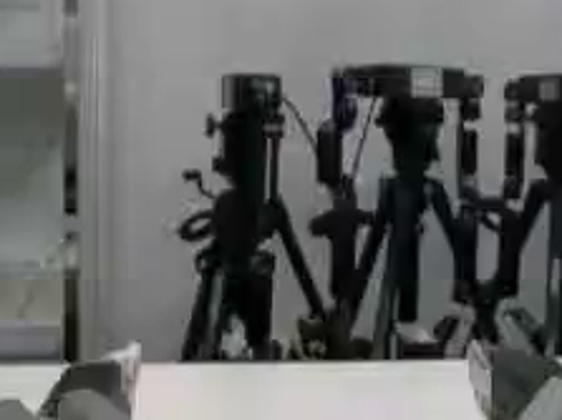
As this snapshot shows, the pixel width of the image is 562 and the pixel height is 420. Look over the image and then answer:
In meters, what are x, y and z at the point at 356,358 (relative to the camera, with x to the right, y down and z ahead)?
(0.114, 0.222, 1.257)

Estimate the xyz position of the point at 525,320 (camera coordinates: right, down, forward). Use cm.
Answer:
(43.3, 19.6, 147.6)

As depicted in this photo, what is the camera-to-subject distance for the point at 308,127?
1.705m

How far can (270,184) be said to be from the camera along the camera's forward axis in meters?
1.129

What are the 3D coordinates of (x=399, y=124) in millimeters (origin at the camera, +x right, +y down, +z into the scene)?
(185, -134, 1302)

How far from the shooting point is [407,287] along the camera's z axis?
1.321m

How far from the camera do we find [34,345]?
1052mm

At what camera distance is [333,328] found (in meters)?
1.253

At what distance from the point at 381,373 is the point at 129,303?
101.1 cm

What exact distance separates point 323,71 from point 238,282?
2.378ft

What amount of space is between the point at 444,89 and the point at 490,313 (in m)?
0.386

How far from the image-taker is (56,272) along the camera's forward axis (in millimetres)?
1358

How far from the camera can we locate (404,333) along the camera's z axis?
131.9cm

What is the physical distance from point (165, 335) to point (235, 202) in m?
0.530

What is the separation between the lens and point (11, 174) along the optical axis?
1.408 metres

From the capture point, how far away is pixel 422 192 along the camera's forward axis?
130.0 centimetres
